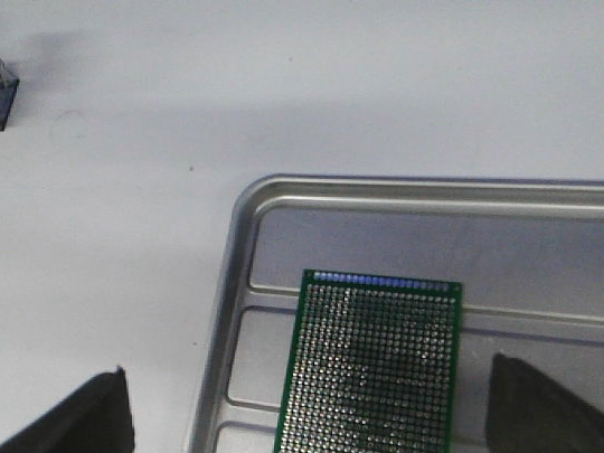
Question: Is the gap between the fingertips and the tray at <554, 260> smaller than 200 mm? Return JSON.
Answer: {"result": true}

